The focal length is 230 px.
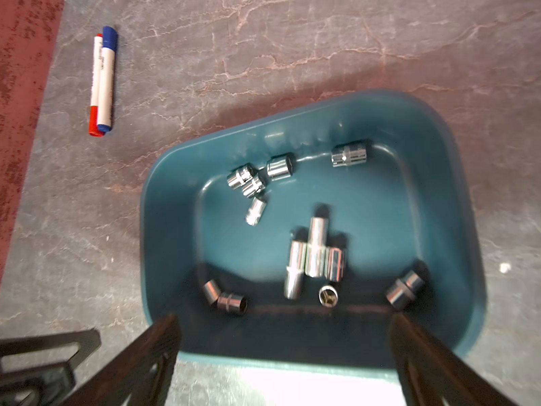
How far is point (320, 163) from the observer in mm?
215

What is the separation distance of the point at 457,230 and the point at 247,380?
0.23m

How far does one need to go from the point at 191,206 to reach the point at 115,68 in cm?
25.5

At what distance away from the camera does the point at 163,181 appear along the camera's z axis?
22.1 centimetres

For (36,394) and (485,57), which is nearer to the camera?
(36,394)

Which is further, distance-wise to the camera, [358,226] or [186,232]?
[186,232]

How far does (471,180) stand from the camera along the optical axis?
0.17 m

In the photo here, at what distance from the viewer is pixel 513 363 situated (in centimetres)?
15.6

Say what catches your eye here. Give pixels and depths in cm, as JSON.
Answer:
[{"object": "box", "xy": [146, 231], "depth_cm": 21.1}]

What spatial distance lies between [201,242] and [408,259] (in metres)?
0.20

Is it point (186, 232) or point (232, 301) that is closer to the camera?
point (232, 301)

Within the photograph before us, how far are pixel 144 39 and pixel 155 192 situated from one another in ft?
0.80

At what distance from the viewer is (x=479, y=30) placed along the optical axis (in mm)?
175

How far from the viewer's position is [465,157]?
0.571 ft

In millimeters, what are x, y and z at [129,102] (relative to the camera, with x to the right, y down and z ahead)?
(-198, -133, 330)

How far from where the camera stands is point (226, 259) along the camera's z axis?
0.25 meters

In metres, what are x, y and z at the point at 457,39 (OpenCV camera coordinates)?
(0.157, -0.127, 0.181)

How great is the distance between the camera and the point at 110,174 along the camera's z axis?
334 millimetres
